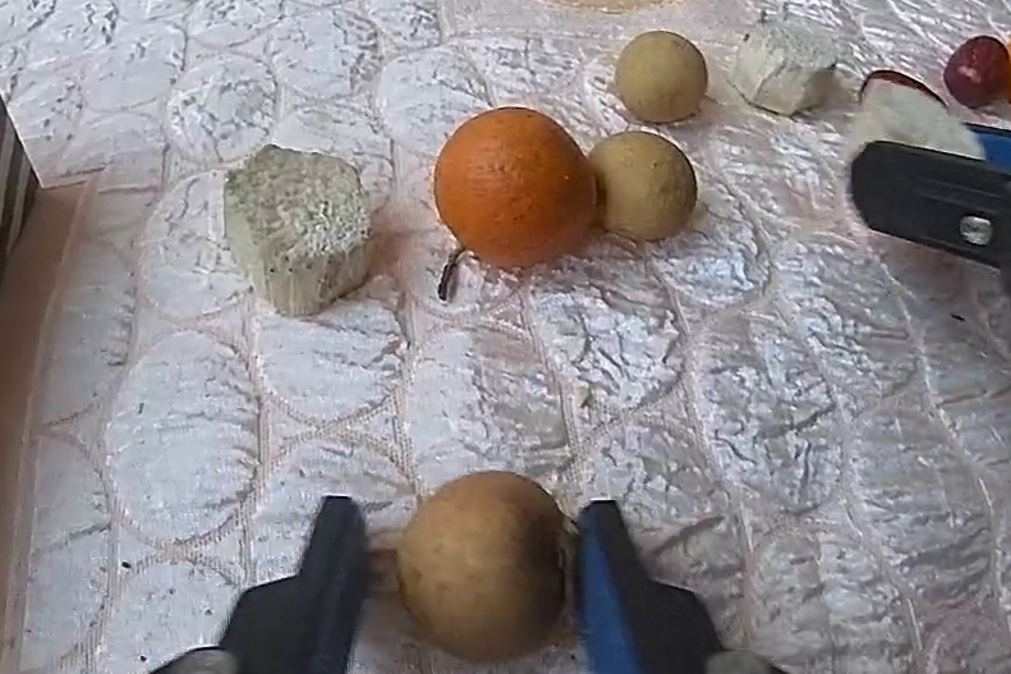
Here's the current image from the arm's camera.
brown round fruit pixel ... (483, 564)
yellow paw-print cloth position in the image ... Can't see any yellow paw-print cloth.
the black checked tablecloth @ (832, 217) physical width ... No black checked tablecloth visible.
